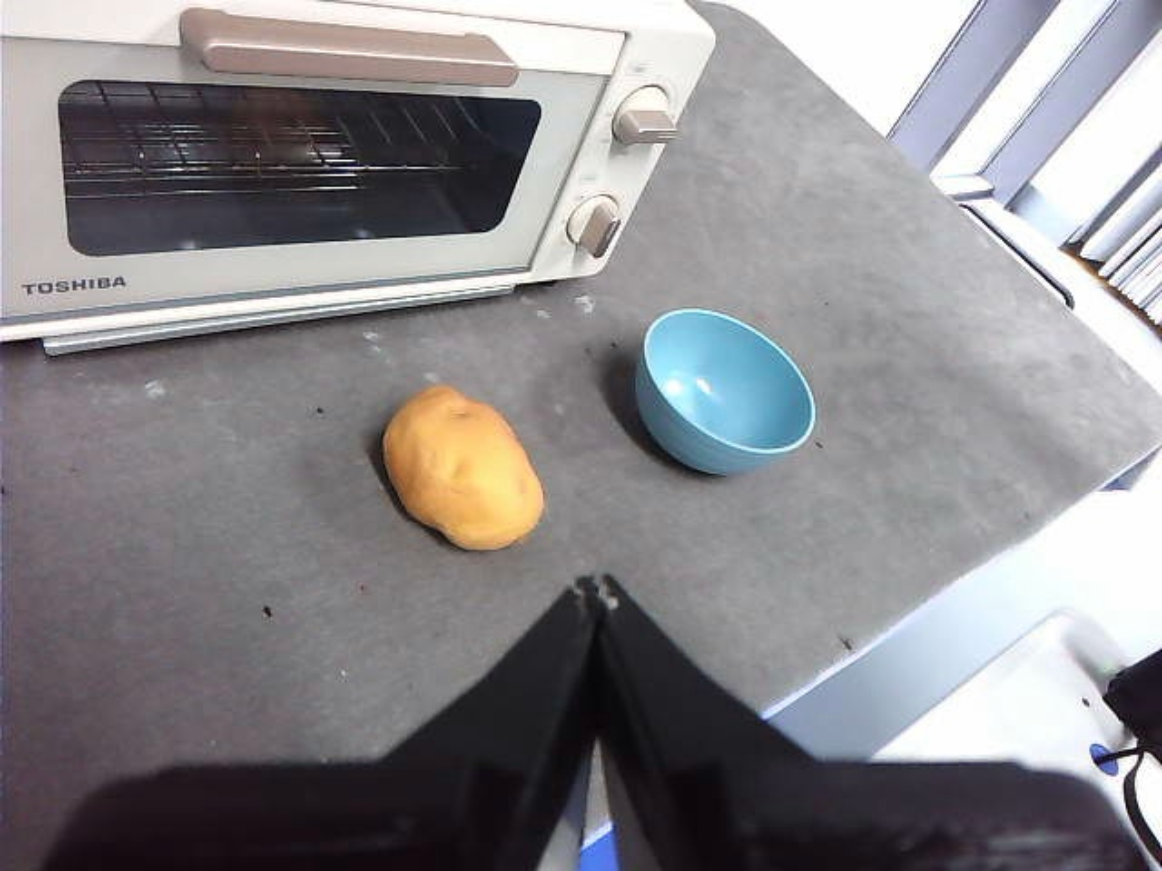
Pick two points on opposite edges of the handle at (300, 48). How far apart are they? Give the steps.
Actual size: about 13.4 cm
Edge pixels: (182, 37), (516, 69)
Size in the image = sqrt((516 - 182)^2 + (69 - 37)^2) = 336 px
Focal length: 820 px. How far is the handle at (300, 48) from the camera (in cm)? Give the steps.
Distance = focal length * actual size / size in the image = 820 * 13.4 / 336 = 32.7 cm
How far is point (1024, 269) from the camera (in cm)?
94.3
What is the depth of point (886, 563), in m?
0.545
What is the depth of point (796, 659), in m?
0.467
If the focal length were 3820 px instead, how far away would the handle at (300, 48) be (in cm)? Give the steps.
Distance = focal length * actual size / size in the image = 3820 * 13.4 / 336 = 152.3 cm
